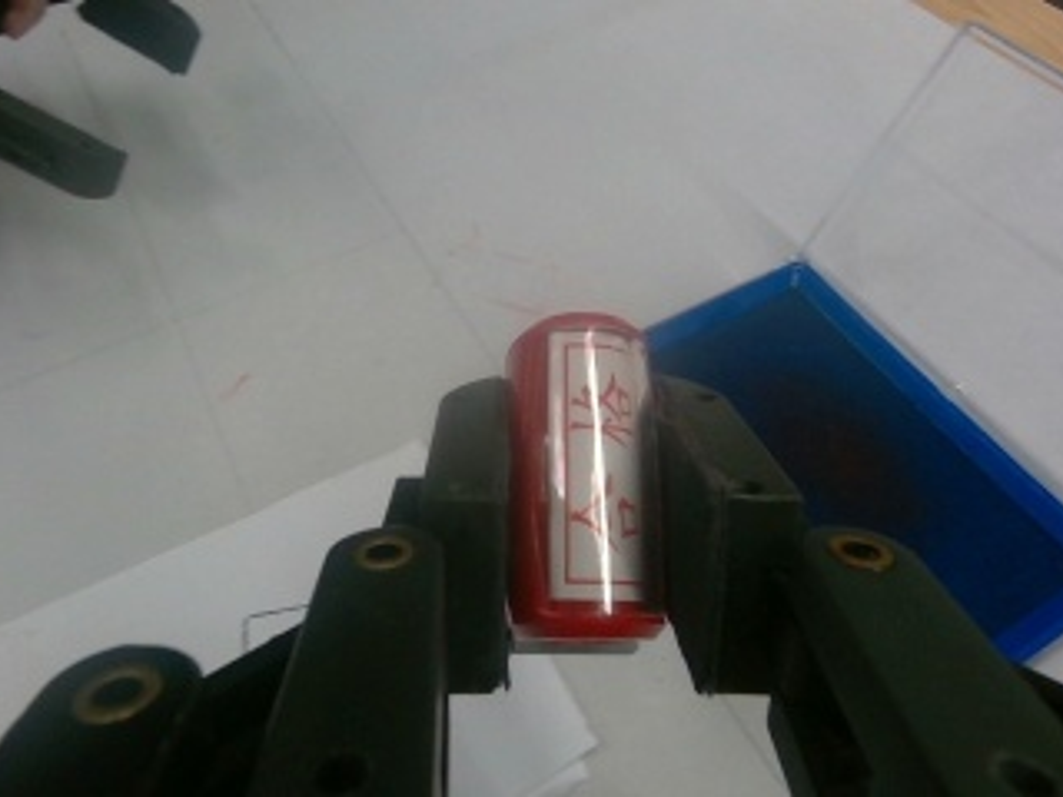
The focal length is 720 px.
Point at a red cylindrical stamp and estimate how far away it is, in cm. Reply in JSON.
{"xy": [586, 576], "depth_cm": 8.6}
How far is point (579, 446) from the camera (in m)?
0.092
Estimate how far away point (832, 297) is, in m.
0.240
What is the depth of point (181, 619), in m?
0.201
